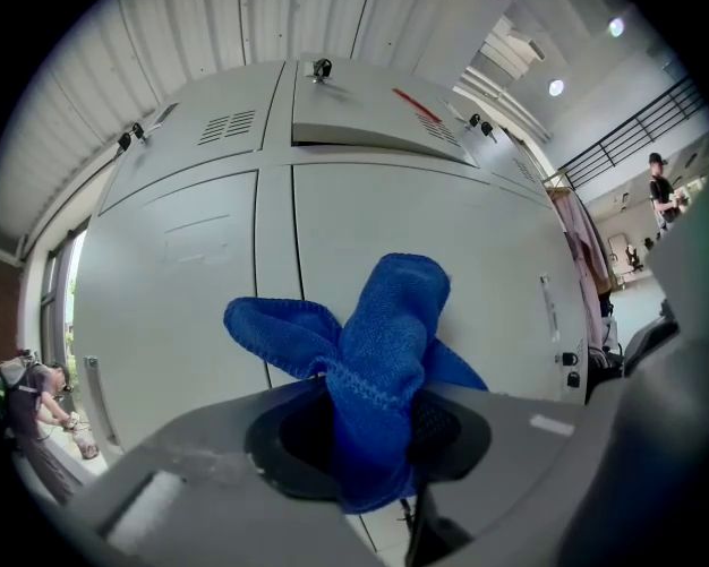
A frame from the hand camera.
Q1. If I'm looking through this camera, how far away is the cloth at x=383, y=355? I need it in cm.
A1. ~6.8 cm

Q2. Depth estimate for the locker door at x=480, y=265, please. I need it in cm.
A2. ~14.7 cm

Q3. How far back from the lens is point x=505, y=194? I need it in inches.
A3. ~7.7 in

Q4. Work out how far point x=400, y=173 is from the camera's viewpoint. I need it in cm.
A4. ~15.4 cm

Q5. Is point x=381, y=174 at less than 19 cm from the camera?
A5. yes

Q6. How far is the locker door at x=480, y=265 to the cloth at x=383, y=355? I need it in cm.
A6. ~14.7 cm

